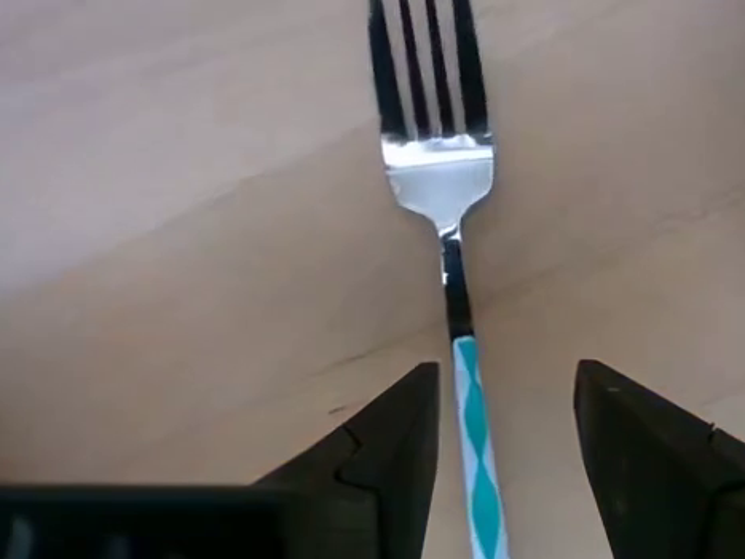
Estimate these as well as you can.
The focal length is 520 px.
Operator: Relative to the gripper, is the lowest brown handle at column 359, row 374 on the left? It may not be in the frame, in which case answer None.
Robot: None
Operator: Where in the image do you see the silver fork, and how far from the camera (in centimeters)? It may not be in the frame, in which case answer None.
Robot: column 439, row 160, 11.3 cm
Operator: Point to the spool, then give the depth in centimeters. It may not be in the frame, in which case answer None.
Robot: None
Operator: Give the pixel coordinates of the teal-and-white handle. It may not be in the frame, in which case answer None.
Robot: column 473, row 419
